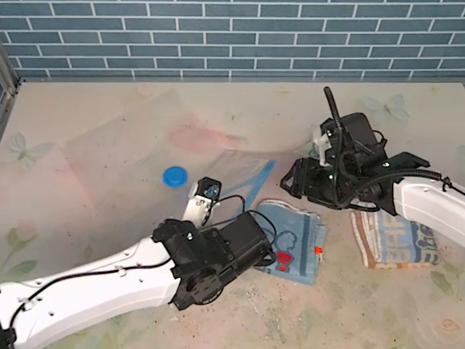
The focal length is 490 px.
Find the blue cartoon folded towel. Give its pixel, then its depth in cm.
(298, 237), 94.6 cm
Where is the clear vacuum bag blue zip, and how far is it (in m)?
(138, 173), 1.067 m
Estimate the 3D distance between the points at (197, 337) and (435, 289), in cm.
43.9
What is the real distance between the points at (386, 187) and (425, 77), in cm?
73.1
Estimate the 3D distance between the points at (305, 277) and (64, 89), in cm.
73.7
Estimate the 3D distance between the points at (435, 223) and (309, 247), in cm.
35.8
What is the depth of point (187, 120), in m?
1.158
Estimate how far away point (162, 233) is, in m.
0.564
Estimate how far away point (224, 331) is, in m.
0.851
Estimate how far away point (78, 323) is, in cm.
47.8
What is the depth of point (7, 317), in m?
0.432
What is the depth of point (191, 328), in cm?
85.7
